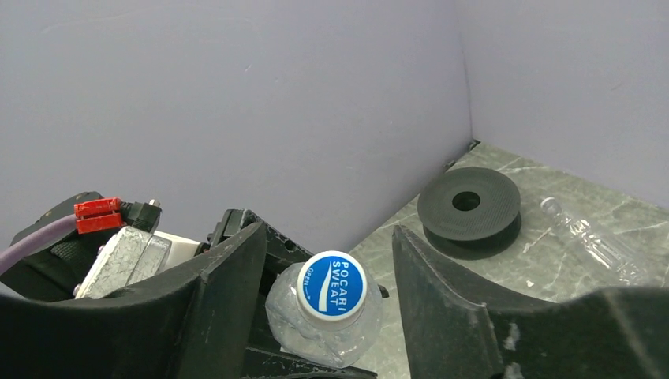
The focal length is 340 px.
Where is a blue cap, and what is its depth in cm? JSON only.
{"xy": [330, 278], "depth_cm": 14.2}
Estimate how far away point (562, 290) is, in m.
0.573
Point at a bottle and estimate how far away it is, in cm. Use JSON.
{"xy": [616, 264], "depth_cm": 54.7}
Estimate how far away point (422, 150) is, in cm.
83.6
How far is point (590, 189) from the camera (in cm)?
68.5
